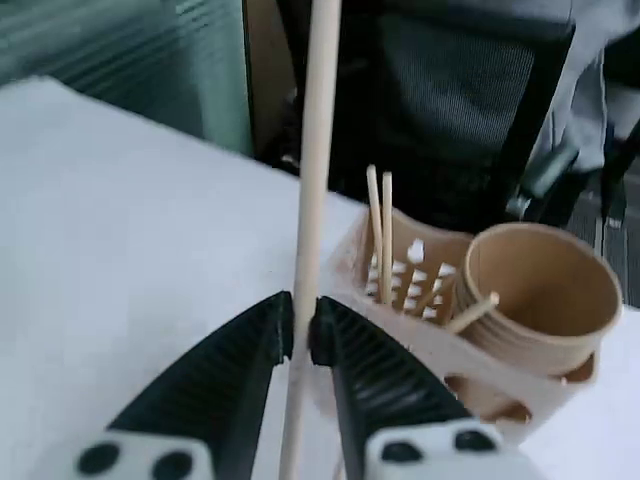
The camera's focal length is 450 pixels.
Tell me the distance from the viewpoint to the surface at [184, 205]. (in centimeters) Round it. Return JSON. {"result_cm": 55}
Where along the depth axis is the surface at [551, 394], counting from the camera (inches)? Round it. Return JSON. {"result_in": 9}
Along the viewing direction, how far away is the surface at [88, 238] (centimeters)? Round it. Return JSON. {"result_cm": 50}
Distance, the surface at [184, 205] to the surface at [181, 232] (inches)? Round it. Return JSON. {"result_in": 2}
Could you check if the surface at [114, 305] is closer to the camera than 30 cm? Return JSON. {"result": false}
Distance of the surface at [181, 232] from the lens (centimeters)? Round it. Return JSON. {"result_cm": 51}
